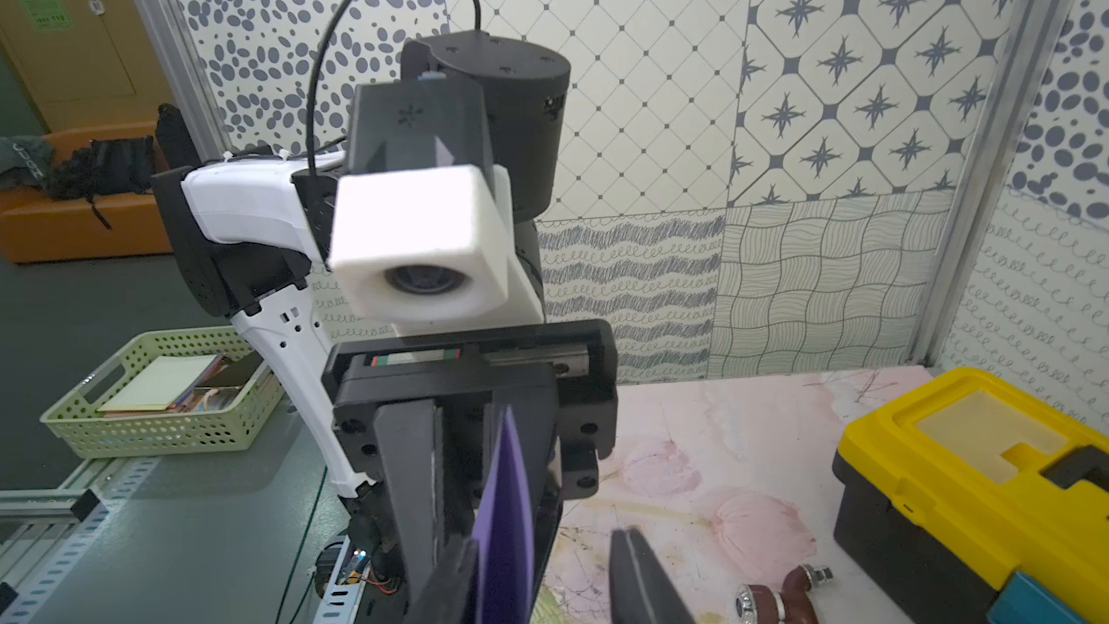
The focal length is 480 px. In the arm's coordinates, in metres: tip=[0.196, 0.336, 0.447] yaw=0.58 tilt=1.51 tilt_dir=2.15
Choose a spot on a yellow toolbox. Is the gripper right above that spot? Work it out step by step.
Yellow toolbox: pixel (1041, 546)
Where the gripper would land: below the image
Offset right in the image ~ 0.342 m
Offset up in the image ~ 0.153 m
Image right, in the arm's axes = (cos(yaw), sin(yaw)) = (cos(0.58), sin(0.58)) = (0.836, 0.548)
Image up, in the arm's axes = (-sin(yaw), cos(yaw)) = (-0.548, 0.836)
Move = offset right * image right + offset up * image up = 0.342 * (0.836, 0.548) + 0.153 * (-0.548, 0.836) = (0.202, 0.315) m
Goal = tip + move = (0.196, 0.336) + (0.202, 0.315) = (0.398, 0.651) m
Length of the move = sqrt(0.202**2 + 0.315**2) = 0.374 m
Lined up (within 0.02 m)? 0.374 >= 0.02, so no
